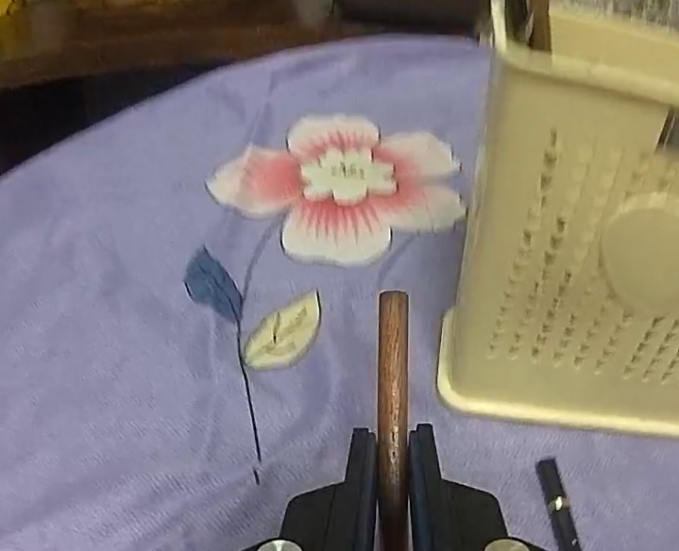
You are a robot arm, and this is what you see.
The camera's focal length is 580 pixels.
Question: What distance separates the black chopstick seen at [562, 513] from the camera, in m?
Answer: The range from the camera to the black chopstick seen at [562, 513] is 0.19m.

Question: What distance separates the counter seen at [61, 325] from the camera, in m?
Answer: The range from the camera to the counter seen at [61, 325] is 0.27m.

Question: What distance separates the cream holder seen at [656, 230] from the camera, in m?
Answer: The range from the camera to the cream holder seen at [656, 230] is 0.16m.

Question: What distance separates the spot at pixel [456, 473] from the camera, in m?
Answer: The range from the camera to the spot at pixel [456, 473] is 0.21m.

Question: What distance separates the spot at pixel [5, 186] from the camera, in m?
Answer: The range from the camera to the spot at pixel [5, 186] is 0.36m.

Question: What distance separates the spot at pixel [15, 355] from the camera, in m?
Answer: The range from the camera to the spot at pixel [15, 355] is 0.25m.

